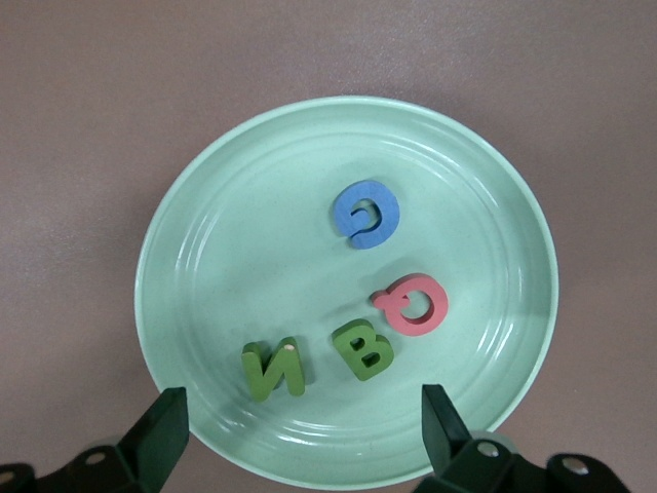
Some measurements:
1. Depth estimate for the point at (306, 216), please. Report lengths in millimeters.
The camera is 194 millimeters from the point at (306, 216).
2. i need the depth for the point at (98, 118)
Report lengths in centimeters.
18.2 centimeters or so.
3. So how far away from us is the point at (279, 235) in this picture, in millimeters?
Close to 196 millimeters.
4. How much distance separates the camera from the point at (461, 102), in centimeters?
Looks like 18.7 centimeters.
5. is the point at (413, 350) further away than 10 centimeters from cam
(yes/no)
yes
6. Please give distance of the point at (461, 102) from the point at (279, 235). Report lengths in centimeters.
About 10.8 centimeters apart.
